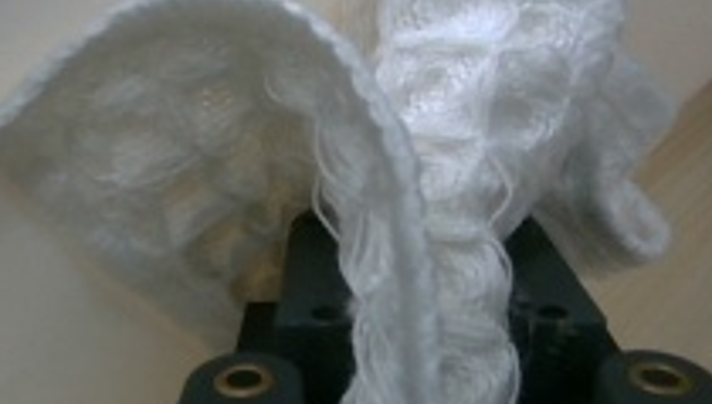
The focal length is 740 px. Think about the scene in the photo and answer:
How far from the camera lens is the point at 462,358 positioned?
0.076 meters

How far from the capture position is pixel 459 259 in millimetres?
82

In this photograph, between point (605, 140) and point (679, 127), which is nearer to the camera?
point (605, 140)

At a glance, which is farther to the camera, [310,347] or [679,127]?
[679,127]

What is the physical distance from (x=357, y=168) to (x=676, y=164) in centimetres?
14.7

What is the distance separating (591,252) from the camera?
0.124 m

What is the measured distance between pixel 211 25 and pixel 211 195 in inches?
0.98

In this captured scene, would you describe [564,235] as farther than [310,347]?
Yes

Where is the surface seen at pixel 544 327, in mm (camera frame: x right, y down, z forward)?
(20, 14, 79)

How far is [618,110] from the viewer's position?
109 mm

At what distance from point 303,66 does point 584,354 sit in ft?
0.146

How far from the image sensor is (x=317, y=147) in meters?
0.088

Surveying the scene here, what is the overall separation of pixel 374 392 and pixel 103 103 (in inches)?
1.89

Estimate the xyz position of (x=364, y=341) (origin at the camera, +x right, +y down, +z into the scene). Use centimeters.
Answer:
(0.1, 1.5, 7.7)

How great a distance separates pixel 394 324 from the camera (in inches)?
2.97

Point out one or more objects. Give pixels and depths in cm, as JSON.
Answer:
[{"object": "white knitted cloth", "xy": [445, 212], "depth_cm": 8.4}]

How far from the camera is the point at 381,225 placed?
8.0 centimetres

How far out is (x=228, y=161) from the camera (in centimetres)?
9.7
